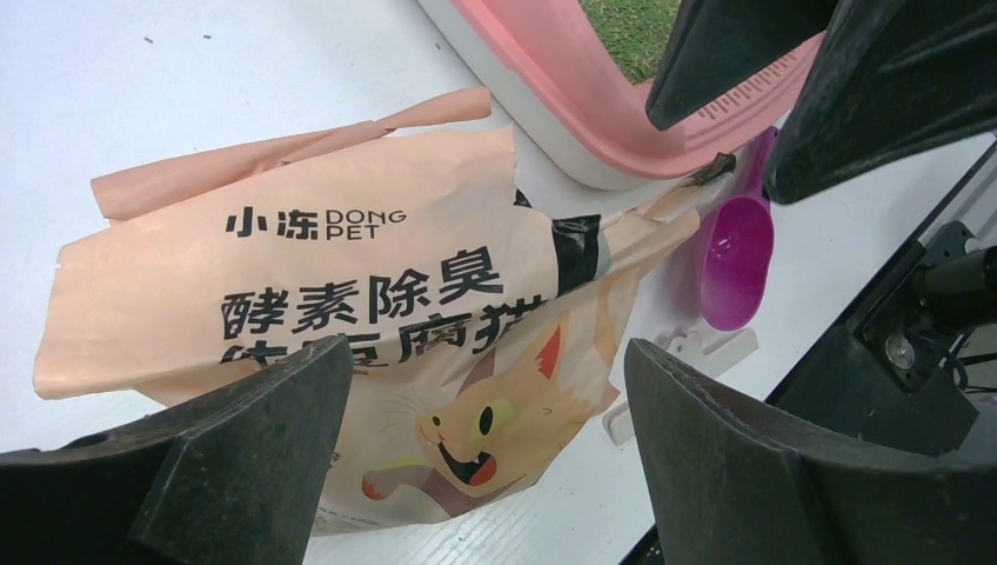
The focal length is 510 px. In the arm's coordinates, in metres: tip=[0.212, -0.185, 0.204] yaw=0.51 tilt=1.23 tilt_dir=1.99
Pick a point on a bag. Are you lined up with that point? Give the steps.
Bag: pixel (379, 241)
Spot straight below the gripper: (459, 375)
Error right in the picture: about -0.035 m
Error up in the picture: about 0.048 m
Picture right, in the arm's axes = (cos(yaw), sin(yaw)) = (cos(0.51), sin(0.51)) = (0.873, 0.488)
Picture up, in the arm's axes = (-sin(yaw), cos(yaw)) = (-0.488, 0.873)
Move = error right * picture right + error up * picture up = -0.035 * (0.873, 0.488) + 0.048 * (-0.488, 0.873) = (-0.054, 0.025) m
New position = tip + move = (0.212, -0.185) + (-0.054, 0.025) = (0.158, -0.160) m
Length of the move = sqrt((-0.054)^2 + 0.025^2) = 0.060 m
Lined up (within 0.02 m)? 0.060 >= 0.02, so no
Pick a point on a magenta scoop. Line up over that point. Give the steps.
Magenta scoop: pixel (735, 244)
Spot straight below the gripper: (459, 375)
Error right in the picture: about 0.240 m
Error up in the picture: about 0.135 m
Picture right, in the arm's axes = (cos(yaw), sin(yaw)) = (cos(0.51), sin(0.51)) = (0.873, 0.488)
Picture up, in the arm's axes = (-sin(yaw), cos(yaw)) = (-0.488, 0.873)
Move = error right * picture right + error up * picture up = 0.240 * (0.873, 0.488) + 0.135 * (-0.488, 0.873) = (0.144, 0.235) m
New position = tip + move = (0.212, -0.185) + (0.144, 0.235) = (0.356, 0.050) m
Length of the move = sqrt(0.144^2 + 0.235^2) = 0.276 m
Lined up already (within 0.02 m)? 0.276 >= 0.02, so no
